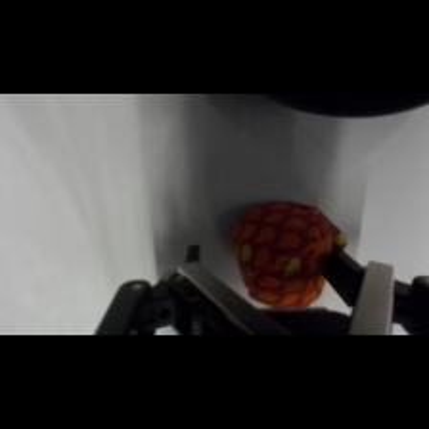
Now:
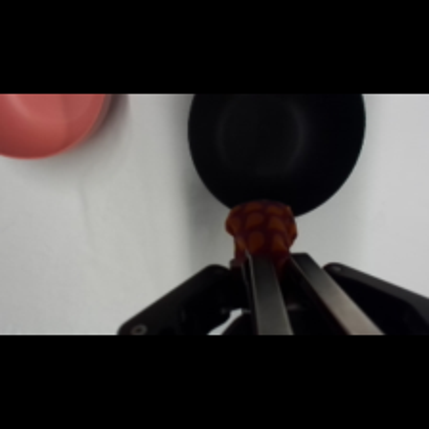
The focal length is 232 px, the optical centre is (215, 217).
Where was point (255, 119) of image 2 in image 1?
out of view
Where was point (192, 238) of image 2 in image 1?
[162, 193]
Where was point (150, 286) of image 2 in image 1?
[84, 287]
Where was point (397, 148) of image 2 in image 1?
out of view
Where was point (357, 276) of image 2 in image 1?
on the gripper
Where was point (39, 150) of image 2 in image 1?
out of view
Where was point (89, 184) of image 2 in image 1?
out of view
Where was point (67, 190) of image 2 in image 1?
out of view
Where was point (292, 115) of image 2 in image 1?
out of view
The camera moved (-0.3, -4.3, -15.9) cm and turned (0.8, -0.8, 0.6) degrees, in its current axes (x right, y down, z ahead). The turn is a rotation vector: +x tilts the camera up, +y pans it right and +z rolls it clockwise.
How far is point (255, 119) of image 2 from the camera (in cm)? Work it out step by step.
Same point in image 1: out of view, so can't triangulate
Depth by eye ≈ 28.2 cm
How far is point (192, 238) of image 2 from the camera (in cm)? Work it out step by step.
Same point in image 1: (162, 193)
Lens distortion: small
Corrected for the turn = (162, 193) rotated by (-0.8, 0.8, -0.6) degrees = (165, 197)
Shift in y = 197 − 238 = -41 px
Pixels from centre = 197 − 217 = -20 px
Depth = (focal length × move down − pixels from centre × move ahead) / shift = (232 × (-4.3) − (-20) × (-15.9)) / (-41) = (-997.6 − 318) / (-41) = -1315.6 / (-41) = 32.1 cm
